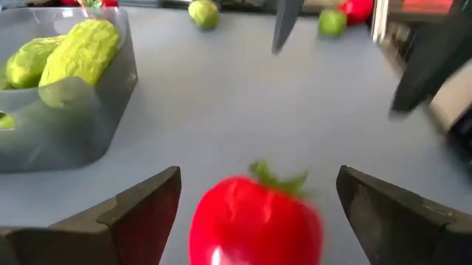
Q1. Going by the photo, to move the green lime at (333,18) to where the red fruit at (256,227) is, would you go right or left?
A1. left

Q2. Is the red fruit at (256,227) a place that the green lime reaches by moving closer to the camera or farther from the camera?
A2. closer

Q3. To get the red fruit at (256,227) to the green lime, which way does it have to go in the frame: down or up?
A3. up

